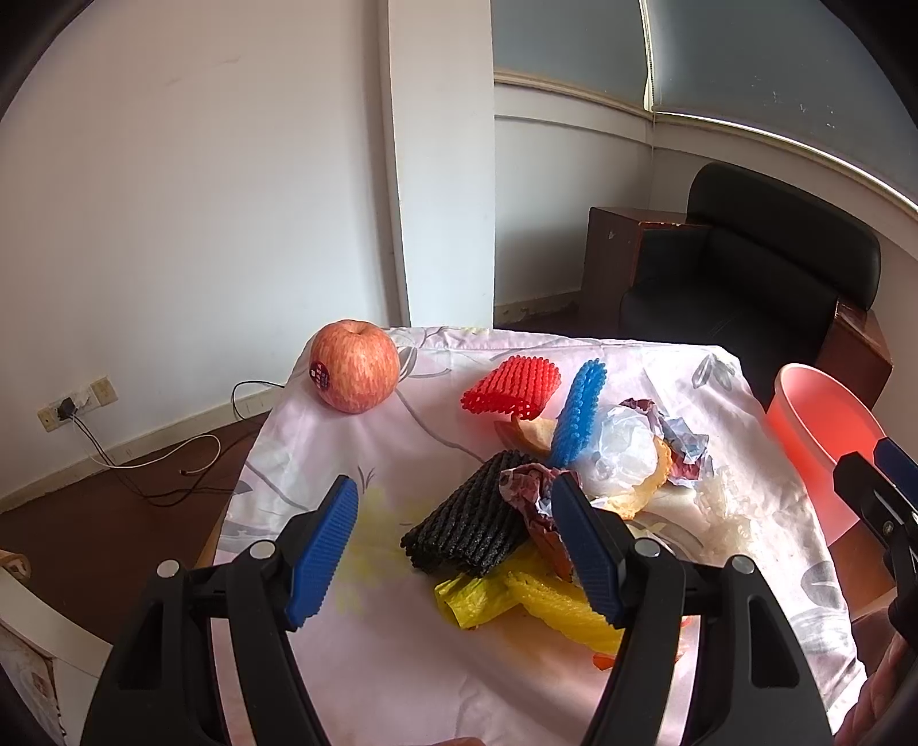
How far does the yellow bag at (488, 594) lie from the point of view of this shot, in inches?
Roughly 6.0 in.
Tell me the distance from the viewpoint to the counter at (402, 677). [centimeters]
14.2 cm, roughly.
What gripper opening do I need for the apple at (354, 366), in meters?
Around 0.080 m, I'd say.
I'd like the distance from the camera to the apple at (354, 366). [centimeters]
That's 27.6 cm.
